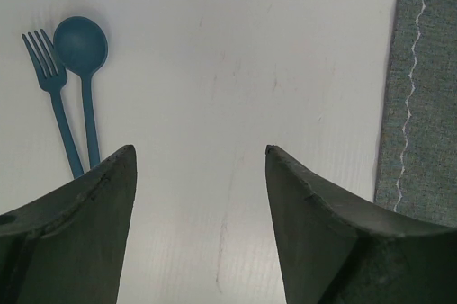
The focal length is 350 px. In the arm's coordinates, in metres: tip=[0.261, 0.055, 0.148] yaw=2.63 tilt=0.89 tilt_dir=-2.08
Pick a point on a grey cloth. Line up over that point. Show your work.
Grey cloth: at (443, 183)
Where the gripper would land: (201, 137)
Offset right in the picture: about 0.204 m
Offset up in the picture: about -0.040 m
Picture right, in the arm's axes = (cos(yaw), sin(yaw)) = (cos(2.63), sin(2.63)) = (-0.872, 0.490)
Picture up, in the arm's axes = (-sin(yaw), cos(yaw)) = (-0.490, -0.872)
Move = offset right * picture right + offset up * picture up = 0.204 * (-0.872, 0.490) + (-0.040) * (-0.490, -0.872) = (-0.158, 0.135) m
New position = tip + move = (0.261, 0.055) + (-0.158, 0.135) = (0.103, 0.190) m
Distance to move = sqrt((-0.158)^2 + 0.135^2) = 0.208 m
Lined up before moving (within 0.02 m)? 0.208 >= 0.02, so no
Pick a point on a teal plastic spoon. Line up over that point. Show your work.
Teal plastic spoon: at (81, 45)
Where the gripper would land: (201, 137)
Offset right in the picture: about -0.092 m
Offset up in the picture: about 0.072 m
Picture right, in the arm's axes = (cos(yaw), sin(yaw)) = (cos(2.63), sin(2.63)) = (-0.872, 0.490)
Picture up, in the arm's axes = (-sin(yaw), cos(yaw)) = (-0.490, -0.872)
Move = offset right * picture right + offset up * picture up = -0.092 * (-0.872, 0.490) + 0.072 * (-0.490, -0.872) = (0.045, -0.108) m
New position = tip + move = (0.261, 0.055) + (0.045, -0.108) = (0.306, -0.053) m
Distance to move = sqrt(0.045^2 + (-0.108)^2) = 0.117 m
Lined up before moving (within 0.02 m)? 0.117 >= 0.02, so no
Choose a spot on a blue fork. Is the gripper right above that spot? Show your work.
Blue fork: at (51, 74)
Where the gripper would land: (201, 137)
Offset right in the picture: about -0.121 m
Offset up in the picture: about 0.052 m
Picture right, in the arm's axes = (cos(yaw), sin(yaw)) = (cos(2.63), sin(2.63)) = (-0.872, 0.490)
Picture up, in the arm's axes = (-sin(yaw), cos(yaw)) = (-0.490, -0.872)
Move = offset right * picture right + offset up * picture up = -0.121 * (-0.872, 0.490) + 0.052 * (-0.490, -0.872) = (0.080, -0.105) m
New position = tip + move = (0.261, 0.055) + (0.080, -0.105) = (0.341, -0.050) m
Distance to move = sqrt(0.080^2 + (-0.105)^2) = 0.132 m
Lined up (within 0.02 m)? 0.132 >= 0.02, so no
